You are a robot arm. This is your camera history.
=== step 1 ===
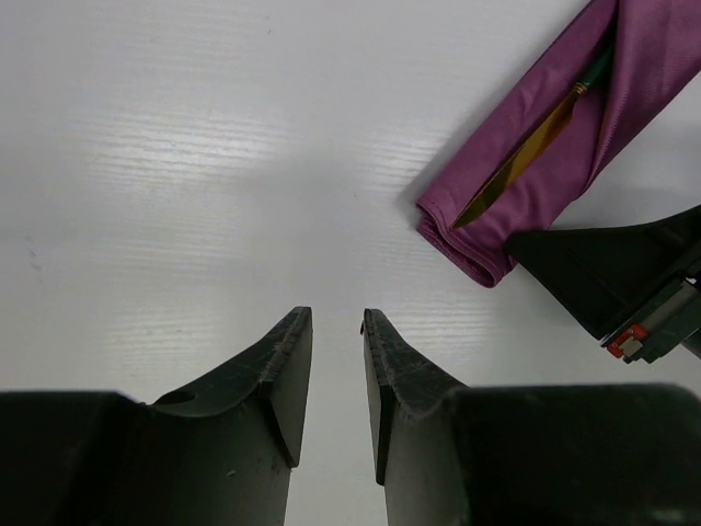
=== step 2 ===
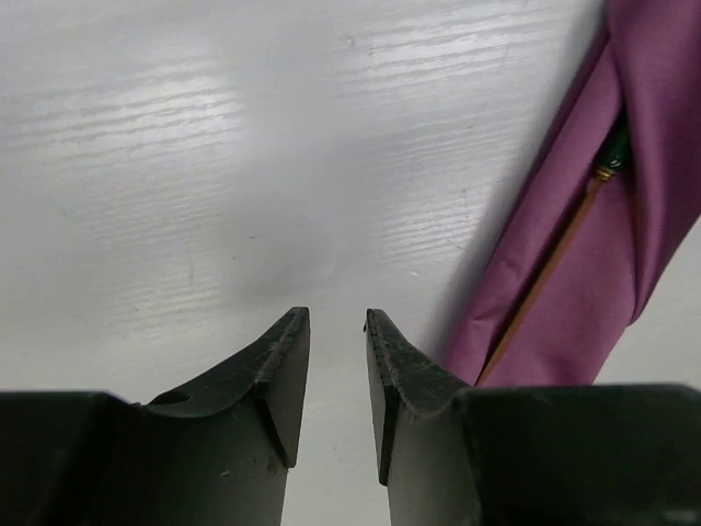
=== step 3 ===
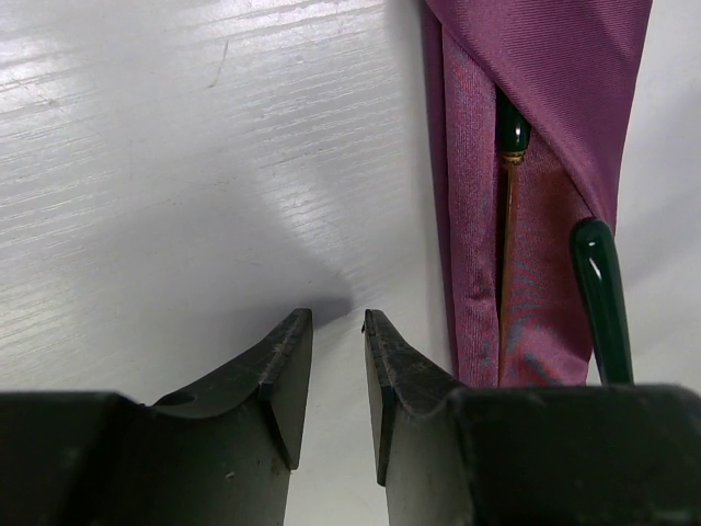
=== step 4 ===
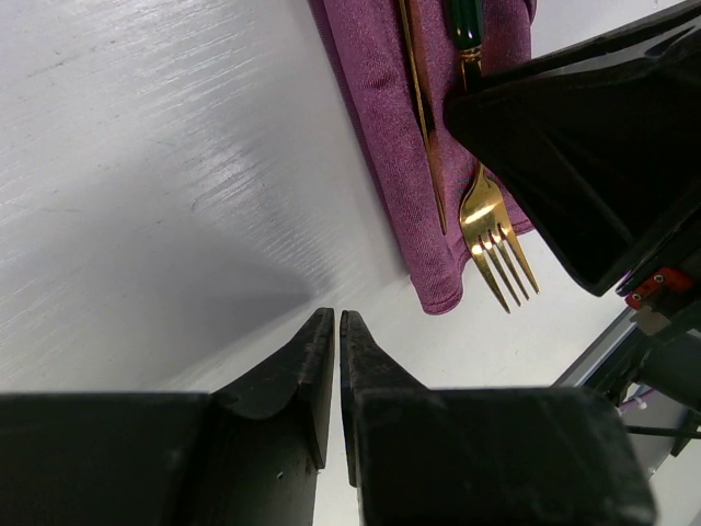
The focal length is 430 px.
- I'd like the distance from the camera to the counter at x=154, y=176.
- 11.3 cm.
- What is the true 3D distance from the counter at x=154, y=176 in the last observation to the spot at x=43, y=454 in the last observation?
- Roughly 9.5 cm in a straight line.
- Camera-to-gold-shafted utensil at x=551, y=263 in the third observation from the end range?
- About 18.9 cm.
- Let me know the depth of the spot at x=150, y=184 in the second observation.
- Maybe 16.0 cm.
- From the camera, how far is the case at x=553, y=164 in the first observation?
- Looks like 26.6 cm.
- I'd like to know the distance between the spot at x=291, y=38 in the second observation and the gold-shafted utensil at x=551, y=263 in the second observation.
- That's roughly 14.0 cm.
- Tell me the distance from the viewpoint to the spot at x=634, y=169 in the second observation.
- Close to 17.7 cm.
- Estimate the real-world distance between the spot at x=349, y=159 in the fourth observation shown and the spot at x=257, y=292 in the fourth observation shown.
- I'd say 5.5 cm.
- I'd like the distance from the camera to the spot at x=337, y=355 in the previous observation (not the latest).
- I'd estimate 16.4 cm.
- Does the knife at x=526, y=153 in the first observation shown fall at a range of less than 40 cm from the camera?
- Yes
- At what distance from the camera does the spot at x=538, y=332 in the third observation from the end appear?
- The spot at x=538, y=332 in the third observation from the end sits about 20.6 cm away.
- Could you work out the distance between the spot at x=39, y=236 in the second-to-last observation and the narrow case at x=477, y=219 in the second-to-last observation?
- approx 12.9 cm
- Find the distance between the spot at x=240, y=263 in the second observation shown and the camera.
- About 17.7 cm from the camera.
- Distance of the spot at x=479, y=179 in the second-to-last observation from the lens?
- Maybe 14.2 cm.
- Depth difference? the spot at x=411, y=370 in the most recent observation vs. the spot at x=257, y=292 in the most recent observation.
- 7.0 cm farther.
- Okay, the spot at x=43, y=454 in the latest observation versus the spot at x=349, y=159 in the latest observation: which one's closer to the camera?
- Looks like the spot at x=43, y=454 in the latest observation.
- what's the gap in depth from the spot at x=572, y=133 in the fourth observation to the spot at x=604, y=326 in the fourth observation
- Just about 23.0 cm.
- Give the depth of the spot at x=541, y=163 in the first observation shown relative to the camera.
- It's 26.5 cm away.
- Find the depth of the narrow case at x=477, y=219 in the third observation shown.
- Maybe 14.9 cm.
